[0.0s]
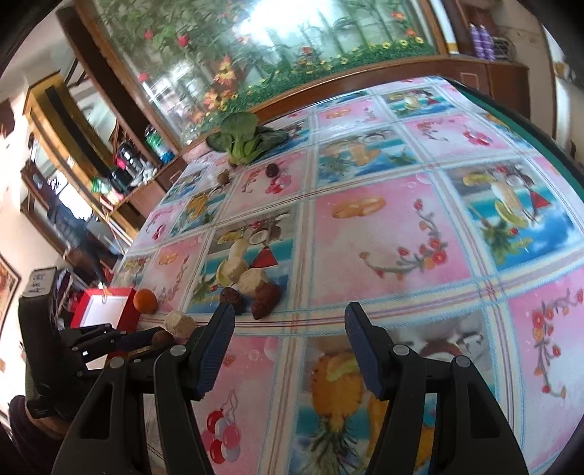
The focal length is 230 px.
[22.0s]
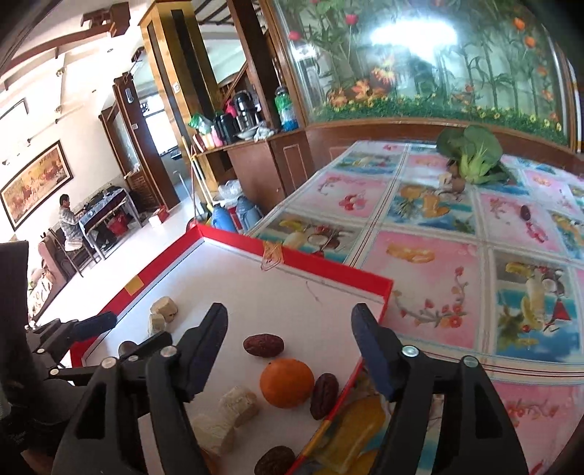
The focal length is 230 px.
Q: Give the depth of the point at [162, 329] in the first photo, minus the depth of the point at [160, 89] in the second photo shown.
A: -131.8 cm
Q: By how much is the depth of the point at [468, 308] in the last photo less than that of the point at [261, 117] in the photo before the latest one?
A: 97.0 cm
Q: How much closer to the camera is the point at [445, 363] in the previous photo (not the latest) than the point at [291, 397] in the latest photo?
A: 4.6 cm
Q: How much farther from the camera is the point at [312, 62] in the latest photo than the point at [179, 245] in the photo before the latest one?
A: 68.8 cm
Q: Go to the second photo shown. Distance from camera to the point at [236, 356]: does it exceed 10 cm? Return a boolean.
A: true
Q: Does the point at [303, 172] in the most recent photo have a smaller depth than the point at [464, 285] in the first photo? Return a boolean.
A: false
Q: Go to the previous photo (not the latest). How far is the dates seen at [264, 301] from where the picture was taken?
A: approximately 17.0 cm
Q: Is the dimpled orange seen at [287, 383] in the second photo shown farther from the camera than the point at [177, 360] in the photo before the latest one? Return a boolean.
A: true
